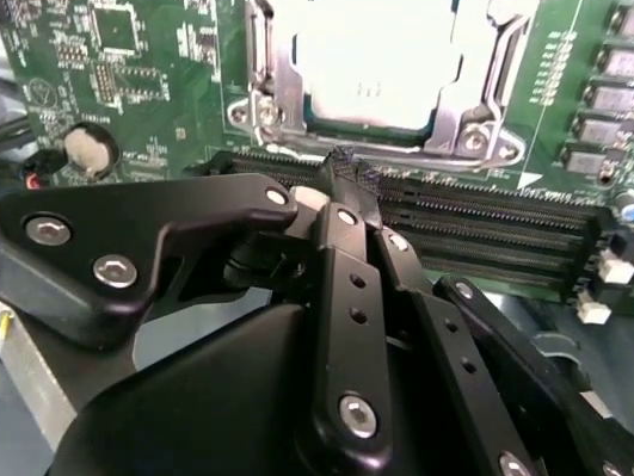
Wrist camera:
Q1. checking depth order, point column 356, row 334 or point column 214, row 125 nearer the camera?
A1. point column 356, row 334

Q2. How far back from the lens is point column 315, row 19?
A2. about 13.8 centimetres

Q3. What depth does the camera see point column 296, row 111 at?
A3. about 15.7 centimetres

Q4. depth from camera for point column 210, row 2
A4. about 14.8 centimetres

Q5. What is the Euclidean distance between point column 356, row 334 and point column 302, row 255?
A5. about 3.7 centimetres

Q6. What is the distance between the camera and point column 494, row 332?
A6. about 10.9 centimetres

